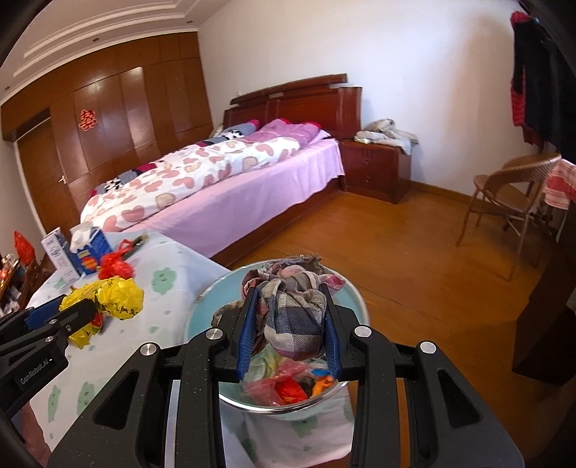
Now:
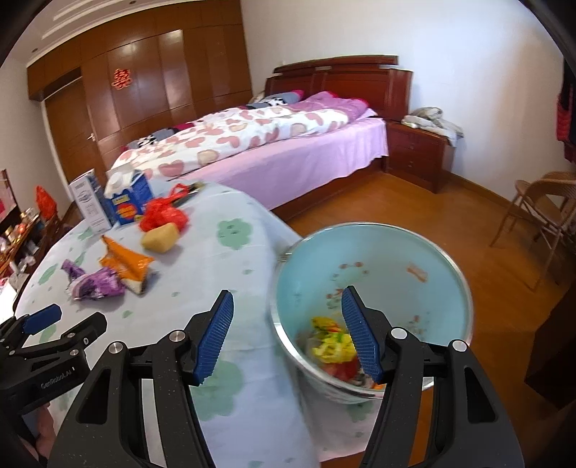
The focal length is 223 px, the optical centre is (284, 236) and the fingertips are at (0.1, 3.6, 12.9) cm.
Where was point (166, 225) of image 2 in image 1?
[114, 277]
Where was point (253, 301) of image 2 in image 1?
[169, 335]
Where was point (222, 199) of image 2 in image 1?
[160, 250]
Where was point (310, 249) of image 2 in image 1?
[223, 290]
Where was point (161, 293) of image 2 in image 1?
[113, 331]
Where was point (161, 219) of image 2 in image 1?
[112, 271]
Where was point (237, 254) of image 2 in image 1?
[163, 298]
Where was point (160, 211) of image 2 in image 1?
[111, 265]
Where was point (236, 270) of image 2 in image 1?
[160, 311]
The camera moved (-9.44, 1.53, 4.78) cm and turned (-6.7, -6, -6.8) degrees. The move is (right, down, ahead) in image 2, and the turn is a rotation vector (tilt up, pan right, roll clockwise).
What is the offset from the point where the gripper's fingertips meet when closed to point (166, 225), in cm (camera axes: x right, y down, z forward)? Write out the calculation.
Same point in image 1: (114, 277)
Lens distortion: too large to triangulate
Depth: about 25.4 cm
Right of the camera: about -15.1 cm
Down from the camera: about -1.3 cm
Offset = (right, down, depth) - fingertips = (-15.1, -1.3, 25.4) - (0.1, 3.6, 12.9) = (-15.2, -4.9, 12.5) cm
Between the fingers? no
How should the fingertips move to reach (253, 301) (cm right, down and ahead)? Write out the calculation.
Same point in image 1: (169, 335)
Lens distortion: too large to triangulate
Depth: about 19.3 cm
Right of the camera: about -2.8 cm
Down from the camera: about 5.8 cm
Offset = (right, down, depth) - fingertips = (-2.8, 5.8, 19.3) - (0.1, 3.6, 12.9) = (-2.9, 2.2, 6.4) cm
Between the fingers? no
